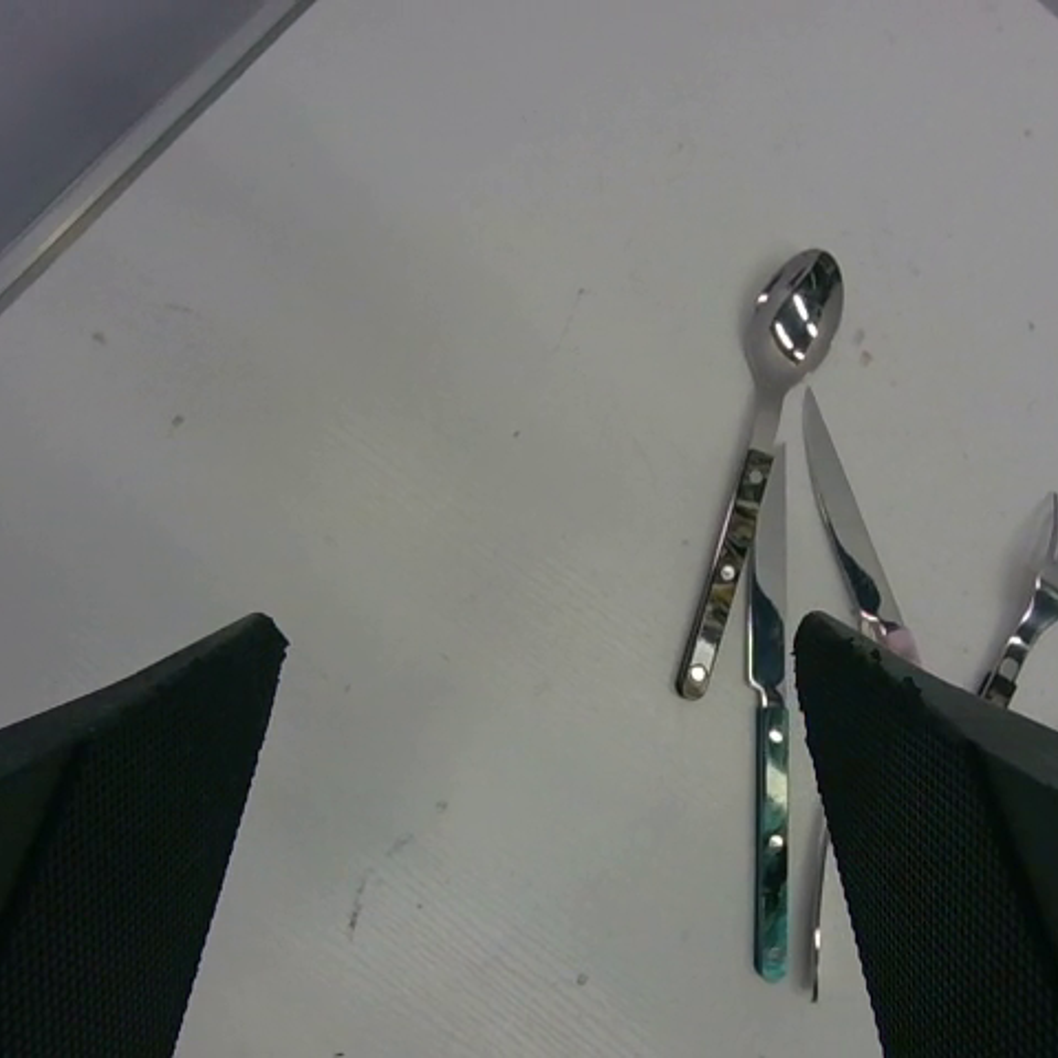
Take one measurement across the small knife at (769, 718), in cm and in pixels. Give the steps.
Actual size ≈ 21.5 cm
Endpoints: (769, 483), (769, 979)
Size in the image = 979 - 483 = 496 px
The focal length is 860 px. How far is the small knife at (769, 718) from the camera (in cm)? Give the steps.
Depth = focal length * actual size / size in the image = 860 * 21.5 / 496 = 37.3 cm
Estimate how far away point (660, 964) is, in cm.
35.8
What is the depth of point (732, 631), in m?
0.385
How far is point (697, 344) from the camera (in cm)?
40.1
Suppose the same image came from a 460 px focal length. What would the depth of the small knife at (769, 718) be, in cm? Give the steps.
Depth = focal length * actual size / size in the image = 460 * 21.5 / 496 = 19.9 cm
